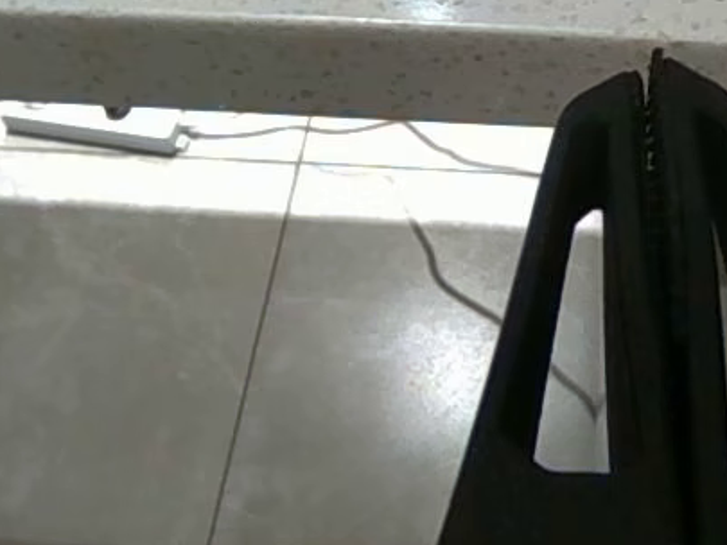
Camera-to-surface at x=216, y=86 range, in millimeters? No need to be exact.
Somewhere near 307 mm.
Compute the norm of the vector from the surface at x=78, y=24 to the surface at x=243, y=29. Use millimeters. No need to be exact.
41 mm
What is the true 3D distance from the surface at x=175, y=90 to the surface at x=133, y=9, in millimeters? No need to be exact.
Roughly 28 mm in a straight line.
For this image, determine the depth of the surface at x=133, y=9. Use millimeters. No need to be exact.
289 mm.
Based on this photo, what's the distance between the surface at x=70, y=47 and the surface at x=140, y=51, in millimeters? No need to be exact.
Estimated: 17 mm.
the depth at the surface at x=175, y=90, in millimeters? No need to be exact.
Roughly 311 mm.
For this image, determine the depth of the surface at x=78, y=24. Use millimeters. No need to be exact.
Depth: 293 mm.
